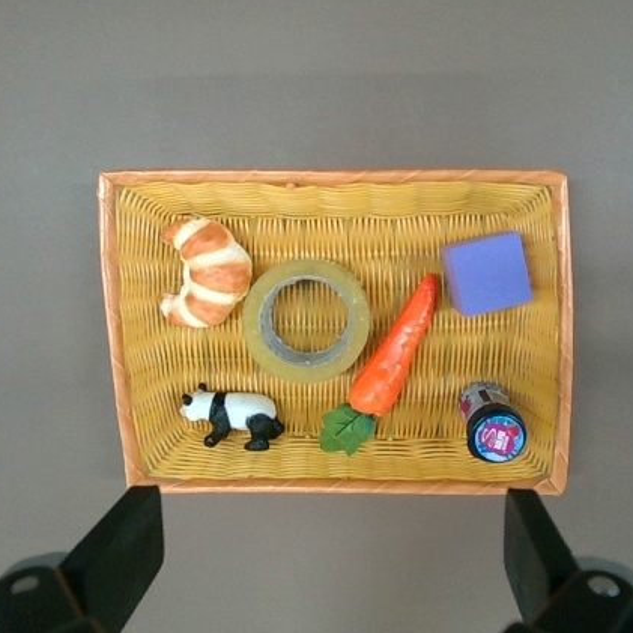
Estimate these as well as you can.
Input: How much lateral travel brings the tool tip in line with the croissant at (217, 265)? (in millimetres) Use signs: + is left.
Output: 123
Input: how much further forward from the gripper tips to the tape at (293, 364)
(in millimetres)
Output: 351
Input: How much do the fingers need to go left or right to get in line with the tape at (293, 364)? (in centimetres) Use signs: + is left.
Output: 5.8
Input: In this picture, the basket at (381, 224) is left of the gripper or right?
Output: right
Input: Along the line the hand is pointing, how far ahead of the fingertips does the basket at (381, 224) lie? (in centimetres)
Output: 39.4
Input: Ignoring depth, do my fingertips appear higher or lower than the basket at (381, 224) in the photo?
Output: lower
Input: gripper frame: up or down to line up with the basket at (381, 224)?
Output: up
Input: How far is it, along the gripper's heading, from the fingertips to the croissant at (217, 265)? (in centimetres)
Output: 34.7
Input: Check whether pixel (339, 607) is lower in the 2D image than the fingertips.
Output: yes
